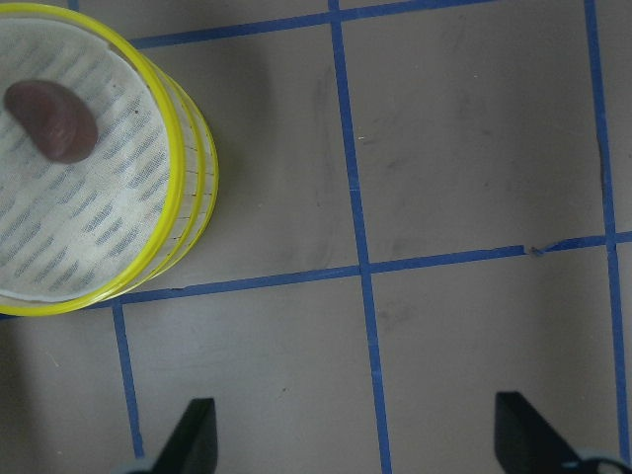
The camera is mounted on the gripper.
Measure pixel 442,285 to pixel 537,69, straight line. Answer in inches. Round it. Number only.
9
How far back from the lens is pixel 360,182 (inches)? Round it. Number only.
17
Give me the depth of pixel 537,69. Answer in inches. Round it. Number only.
17
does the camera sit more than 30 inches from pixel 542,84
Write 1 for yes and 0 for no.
0
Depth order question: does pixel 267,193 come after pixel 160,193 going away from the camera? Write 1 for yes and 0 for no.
1
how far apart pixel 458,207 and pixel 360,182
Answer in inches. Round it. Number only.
4
